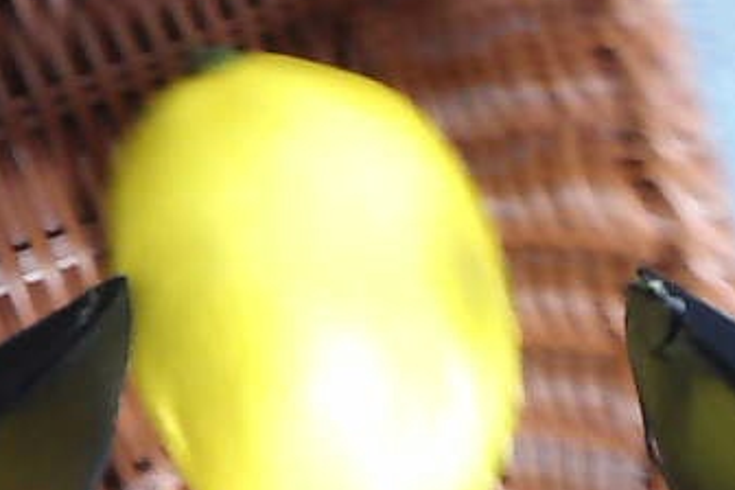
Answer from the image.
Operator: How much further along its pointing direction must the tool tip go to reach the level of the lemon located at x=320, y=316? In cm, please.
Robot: 0.6 centimetres.
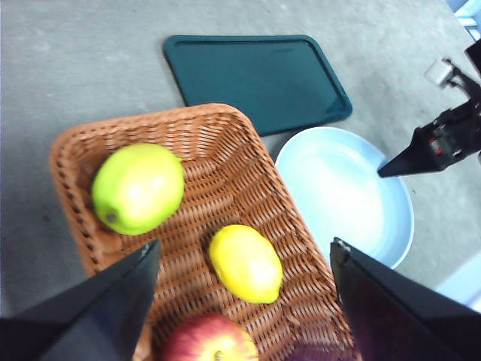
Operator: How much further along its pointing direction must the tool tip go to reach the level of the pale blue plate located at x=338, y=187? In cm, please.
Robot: 33.0 centimetres.
